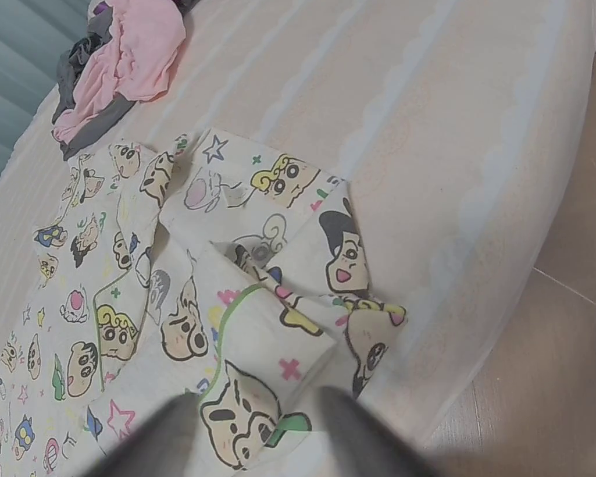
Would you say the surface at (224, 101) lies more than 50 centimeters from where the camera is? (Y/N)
N
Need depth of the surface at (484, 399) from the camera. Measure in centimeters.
11.5 centimeters
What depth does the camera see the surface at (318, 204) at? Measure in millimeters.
166 millimeters
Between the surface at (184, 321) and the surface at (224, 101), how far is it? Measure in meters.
0.199 meters
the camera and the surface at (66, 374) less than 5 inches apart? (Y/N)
N
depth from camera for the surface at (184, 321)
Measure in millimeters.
151 millimeters
